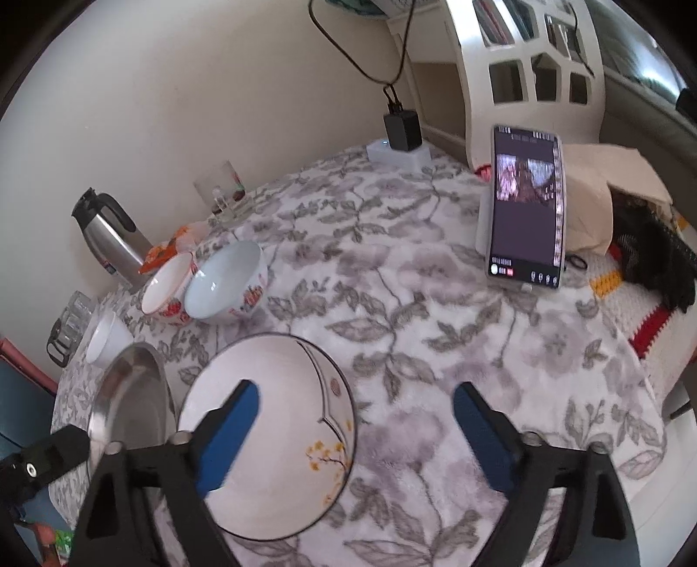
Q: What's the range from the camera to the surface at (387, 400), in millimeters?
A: Somewhere near 197 millimeters.
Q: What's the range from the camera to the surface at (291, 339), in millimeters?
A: Somewhere near 225 millimeters.
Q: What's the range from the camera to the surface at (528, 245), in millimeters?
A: Somewhere near 196 millimeters.
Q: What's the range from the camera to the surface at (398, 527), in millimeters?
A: Somewhere near 137 millimeters.
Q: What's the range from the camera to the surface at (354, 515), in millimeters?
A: Somewhere near 151 millimeters.
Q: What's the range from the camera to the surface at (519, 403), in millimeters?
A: Somewhere near 161 millimeters.
